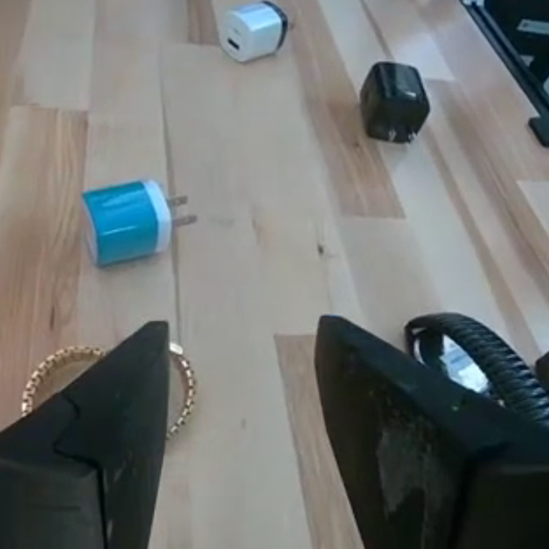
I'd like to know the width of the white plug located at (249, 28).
About 47 mm.

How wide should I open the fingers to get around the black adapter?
About 42 mm.

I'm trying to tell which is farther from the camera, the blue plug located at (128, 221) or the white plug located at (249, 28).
The white plug.

